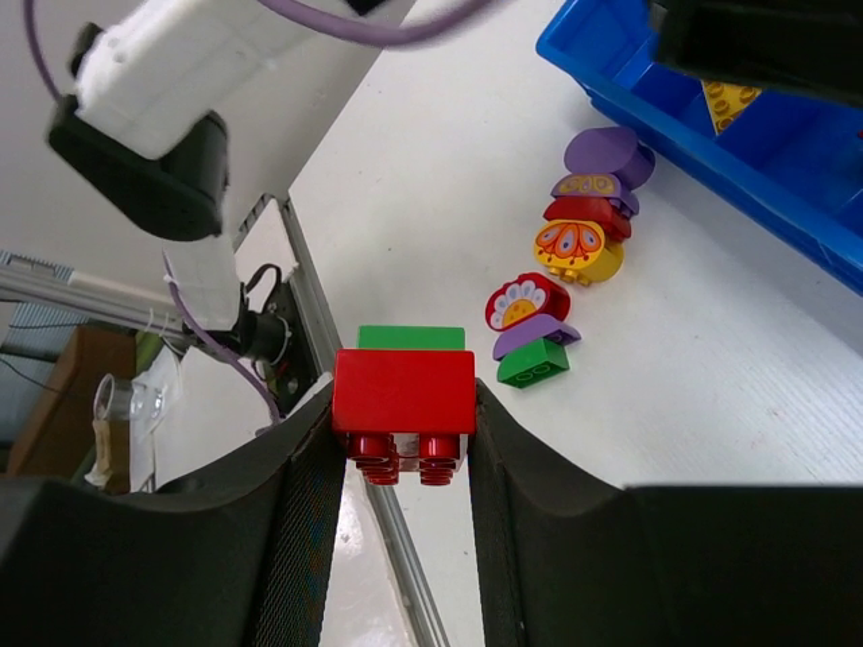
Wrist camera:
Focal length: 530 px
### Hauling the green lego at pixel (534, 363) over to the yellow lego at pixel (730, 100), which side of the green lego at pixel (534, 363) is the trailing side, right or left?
left

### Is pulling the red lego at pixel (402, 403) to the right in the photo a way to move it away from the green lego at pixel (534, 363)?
no

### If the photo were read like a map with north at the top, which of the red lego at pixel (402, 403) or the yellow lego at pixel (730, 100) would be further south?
the red lego

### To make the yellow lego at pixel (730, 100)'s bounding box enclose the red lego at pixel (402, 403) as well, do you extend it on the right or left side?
left

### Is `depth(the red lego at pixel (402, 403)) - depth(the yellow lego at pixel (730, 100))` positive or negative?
negative

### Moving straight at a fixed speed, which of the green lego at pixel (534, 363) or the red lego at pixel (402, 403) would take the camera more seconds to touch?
the green lego

